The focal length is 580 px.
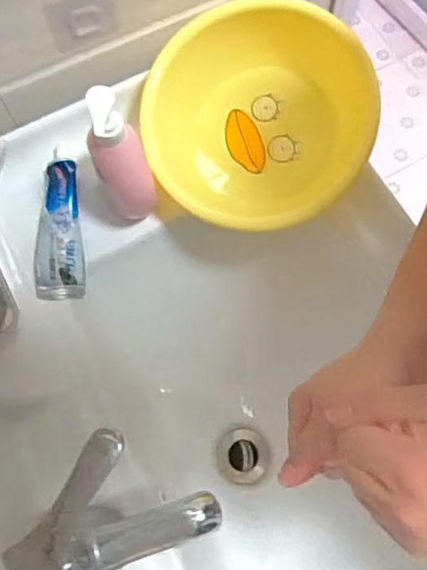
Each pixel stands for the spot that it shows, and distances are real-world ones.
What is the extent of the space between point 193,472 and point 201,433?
0.042 metres

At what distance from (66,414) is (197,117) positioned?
330 millimetres

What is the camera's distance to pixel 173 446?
0.666 metres

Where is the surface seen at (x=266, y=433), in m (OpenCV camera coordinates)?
(0.062, 0.173, 0.687)

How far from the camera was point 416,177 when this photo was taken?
1.500 metres

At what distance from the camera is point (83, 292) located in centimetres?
60.3

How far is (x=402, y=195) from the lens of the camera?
1.494 metres

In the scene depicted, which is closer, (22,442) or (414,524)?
(414,524)

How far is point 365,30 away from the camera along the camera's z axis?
62.04 inches

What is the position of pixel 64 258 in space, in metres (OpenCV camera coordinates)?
(-0.151, -0.027, 0.587)

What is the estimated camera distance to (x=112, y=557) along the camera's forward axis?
1.306ft

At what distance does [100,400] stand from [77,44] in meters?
0.360

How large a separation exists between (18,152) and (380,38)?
1.320 m

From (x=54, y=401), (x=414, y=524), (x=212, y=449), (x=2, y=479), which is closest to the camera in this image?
(x=414, y=524)

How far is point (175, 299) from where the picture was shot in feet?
2.157

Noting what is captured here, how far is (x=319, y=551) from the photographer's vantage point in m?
0.551

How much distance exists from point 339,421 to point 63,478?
0.295m

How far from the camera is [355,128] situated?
543mm

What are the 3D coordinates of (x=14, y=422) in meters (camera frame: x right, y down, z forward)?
(-0.178, 0.122, 0.525)

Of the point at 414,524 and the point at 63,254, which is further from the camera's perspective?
the point at 63,254

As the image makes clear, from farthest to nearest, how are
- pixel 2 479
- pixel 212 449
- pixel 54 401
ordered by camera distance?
1. pixel 212 449
2. pixel 54 401
3. pixel 2 479

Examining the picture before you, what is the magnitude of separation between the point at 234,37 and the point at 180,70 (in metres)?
0.064

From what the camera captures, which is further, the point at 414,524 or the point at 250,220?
the point at 250,220
